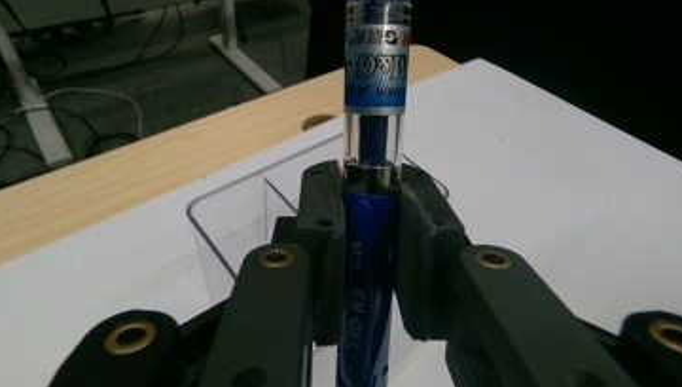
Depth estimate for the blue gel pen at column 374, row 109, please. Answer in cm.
Approximately 9.3 centimetres
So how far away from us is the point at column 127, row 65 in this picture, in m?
Approximately 1.607 metres
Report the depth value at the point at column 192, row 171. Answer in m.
Approximately 0.373 metres
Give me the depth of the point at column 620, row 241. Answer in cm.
Approximately 33.7 centimetres
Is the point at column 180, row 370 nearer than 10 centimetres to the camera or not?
Yes
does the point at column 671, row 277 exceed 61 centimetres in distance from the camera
No
